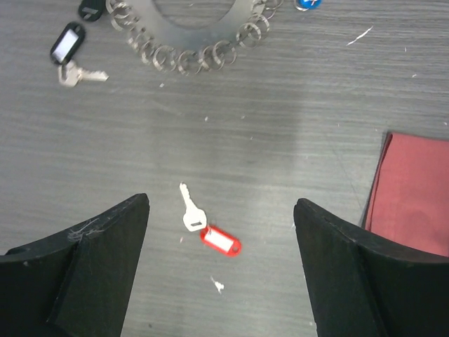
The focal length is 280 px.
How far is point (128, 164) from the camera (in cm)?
29.6
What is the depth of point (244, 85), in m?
0.266
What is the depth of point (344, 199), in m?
0.277
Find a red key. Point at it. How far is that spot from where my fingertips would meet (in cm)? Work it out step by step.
Where the fingertips would meet: pixel (220, 201), depth ~ 14.9 cm
Red key: pixel (217, 239), depth ~ 29.9 cm
Ahead = object depth - fingertip depth = 29.9 - 14.9 = 15.0 cm
Right of the fingertips ~ -0.5 cm
Down from the fingertips ~ 5.8 cm
Straight-line distance = sqrt(ahead**2 + right**2 + down**2) = sqrt(15.0**2 + (-0.5)**2 + 5.8**2) = 16.1 cm
